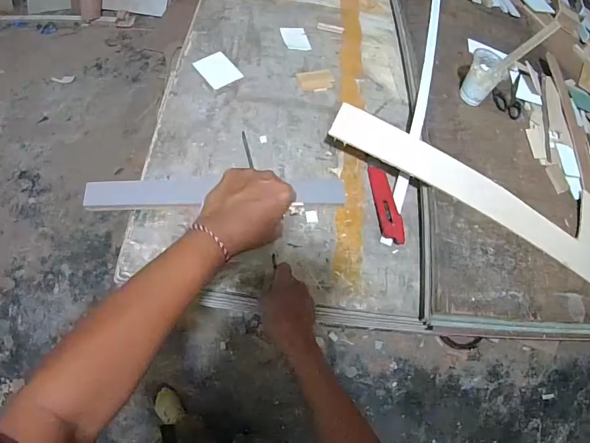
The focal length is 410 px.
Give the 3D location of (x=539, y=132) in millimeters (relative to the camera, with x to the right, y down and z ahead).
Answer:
(479, -170, 672)

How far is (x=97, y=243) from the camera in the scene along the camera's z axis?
4.357 feet

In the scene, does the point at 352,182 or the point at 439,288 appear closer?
the point at 439,288

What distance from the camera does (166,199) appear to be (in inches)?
22.86

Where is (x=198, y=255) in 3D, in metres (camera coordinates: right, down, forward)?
(-0.075, 0.027, 0.312)

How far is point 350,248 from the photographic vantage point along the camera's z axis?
58.9 cm

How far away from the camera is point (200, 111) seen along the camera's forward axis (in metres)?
0.653

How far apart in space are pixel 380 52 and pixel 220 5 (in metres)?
0.348

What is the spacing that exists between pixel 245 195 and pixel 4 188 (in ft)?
4.972

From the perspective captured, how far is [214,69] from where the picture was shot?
26.36 inches

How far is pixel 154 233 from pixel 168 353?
2.650 feet

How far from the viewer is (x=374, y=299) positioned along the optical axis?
0.563 m

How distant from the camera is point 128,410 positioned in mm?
1097

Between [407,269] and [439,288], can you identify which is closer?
[439,288]

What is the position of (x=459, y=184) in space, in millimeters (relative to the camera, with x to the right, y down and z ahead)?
(259, -58, 598)

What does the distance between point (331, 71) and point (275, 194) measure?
44.5 cm

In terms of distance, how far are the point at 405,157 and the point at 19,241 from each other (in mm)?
1389

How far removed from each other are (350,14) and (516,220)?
54.7 cm

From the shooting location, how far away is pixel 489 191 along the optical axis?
1.971ft

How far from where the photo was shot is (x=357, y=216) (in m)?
0.613
